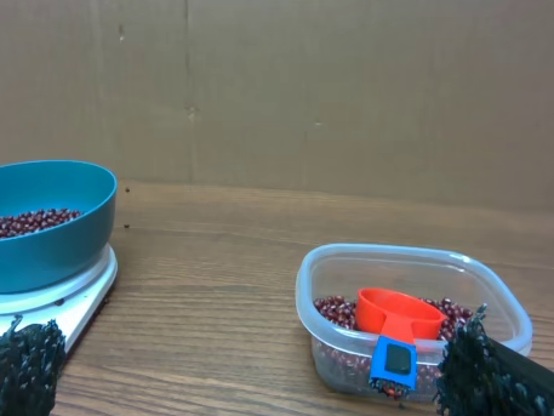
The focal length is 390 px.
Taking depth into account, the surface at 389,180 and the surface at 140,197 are 38.0 centimetres apart.
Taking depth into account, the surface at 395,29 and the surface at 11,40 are 54.7 centimetres apart.
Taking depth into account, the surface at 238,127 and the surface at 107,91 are 20.5 centimetres apart.
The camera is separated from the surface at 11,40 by 55.1 centimetres.
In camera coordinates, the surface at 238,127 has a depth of 58.9 centimetres.
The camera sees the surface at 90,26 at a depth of 53.7 centimetres.
